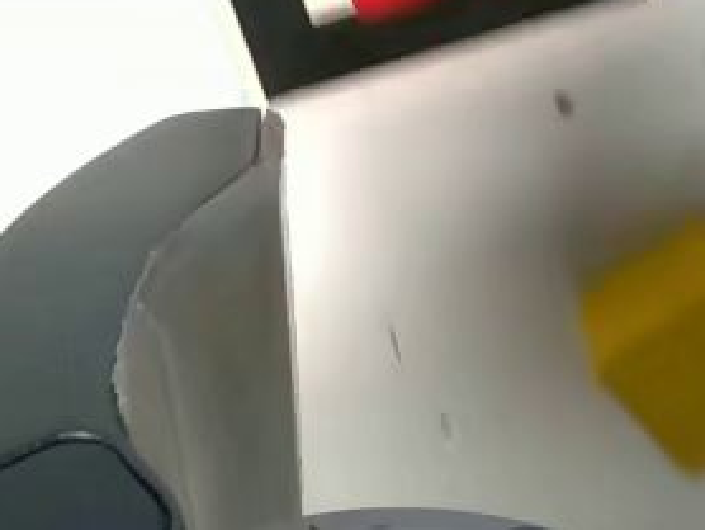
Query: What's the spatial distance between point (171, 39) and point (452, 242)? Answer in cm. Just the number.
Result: 9.3
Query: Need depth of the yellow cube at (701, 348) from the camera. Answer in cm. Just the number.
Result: 24.1
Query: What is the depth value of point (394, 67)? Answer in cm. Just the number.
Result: 25.3
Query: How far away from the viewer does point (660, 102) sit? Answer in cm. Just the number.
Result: 25.1
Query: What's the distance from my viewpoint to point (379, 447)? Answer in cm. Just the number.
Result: 30.7
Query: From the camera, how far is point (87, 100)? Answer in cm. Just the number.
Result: 26.6
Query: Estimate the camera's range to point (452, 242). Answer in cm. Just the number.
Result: 27.4
